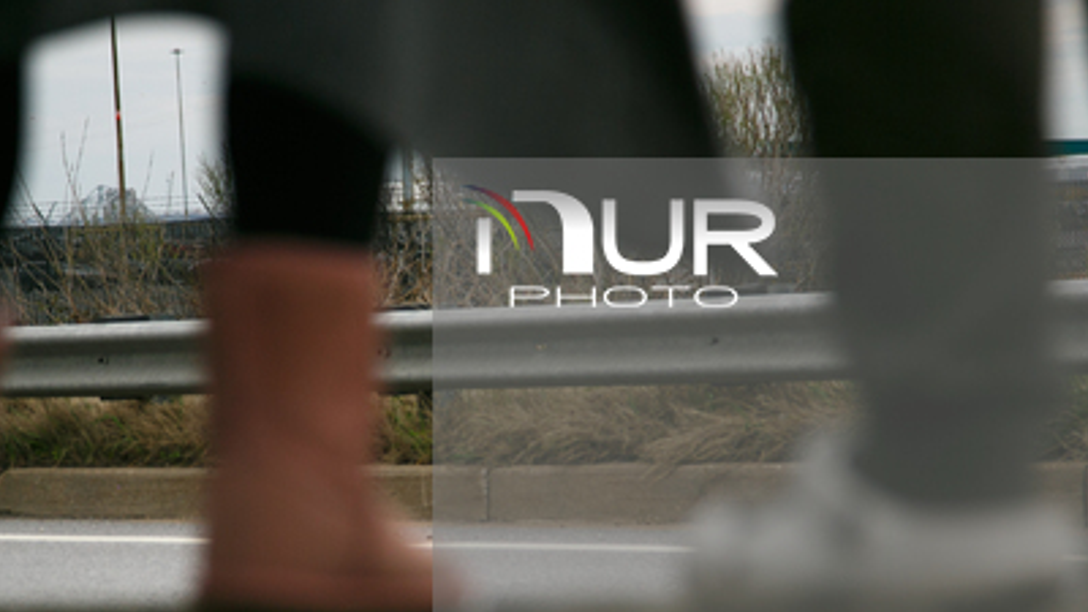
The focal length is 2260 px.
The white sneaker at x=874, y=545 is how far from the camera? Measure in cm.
The photo places the white sneaker at x=874, y=545 at a depth of 155 cm.
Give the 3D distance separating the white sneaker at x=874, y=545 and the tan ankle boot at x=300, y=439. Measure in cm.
The Euclidean distance from the white sneaker at x=874, y=545 to the tan ankle boot at x=300, y=439 measures 41 cm.
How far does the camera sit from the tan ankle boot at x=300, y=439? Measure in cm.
In camera coordinates, the tan ankle boot at x=300, y=439 has a depth of 163 cm.
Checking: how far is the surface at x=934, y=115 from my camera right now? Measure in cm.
The surface at x=934, y=115 has a depth from the camera of 149 cm.
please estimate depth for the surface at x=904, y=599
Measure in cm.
The camera is separated from the surface at x=904, y=599 by 155 cm.
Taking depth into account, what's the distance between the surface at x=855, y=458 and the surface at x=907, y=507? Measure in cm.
The distance separating the surface at x=855, y=458 and the surface at x=907, y=507 is roughly 6 cm.
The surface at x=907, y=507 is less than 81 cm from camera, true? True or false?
false
